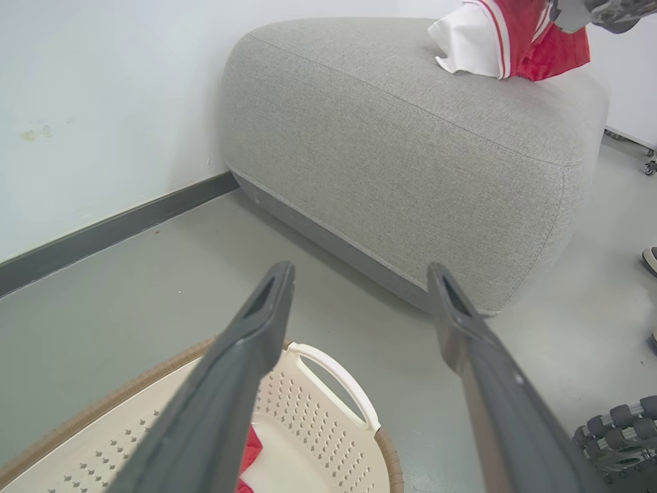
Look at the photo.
Estimate the true distance between the spot at 246,69 and the spot at 415,213. -> Roughly 31.3 centimetres.
what is distance of the spot at 604,461 to the camera -> Roughly 33.0 centimetres.
Given 60 centimetres, is the seat seen at 397,137 nearer the camera than that? Yes or no? -> Yes.
From this vantage point, how far off is the red-and-white garment seen at 520,48? -> Roughly 40.1 centimetres.
How far into the scene is the spot at 246,69, counting from the camera? -> Roughly 47.8 centimetres.
As seen in the photo, which lies farther from the camera: the spot at 604,159 or the spot at 415,213? -> The spot at 604,159.
camera to the spot at 247,122 distance pls -> Roughly 50.6 centimetres.
